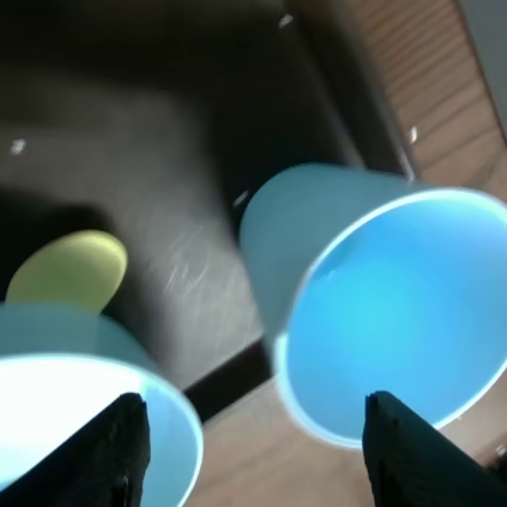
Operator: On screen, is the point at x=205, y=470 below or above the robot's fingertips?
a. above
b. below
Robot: b
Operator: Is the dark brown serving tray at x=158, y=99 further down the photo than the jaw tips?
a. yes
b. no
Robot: b
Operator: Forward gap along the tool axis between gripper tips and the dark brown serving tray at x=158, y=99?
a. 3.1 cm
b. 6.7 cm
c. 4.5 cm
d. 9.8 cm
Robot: d
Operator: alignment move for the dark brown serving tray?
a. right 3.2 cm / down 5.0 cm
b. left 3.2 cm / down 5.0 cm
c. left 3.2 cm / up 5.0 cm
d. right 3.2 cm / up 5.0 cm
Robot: c
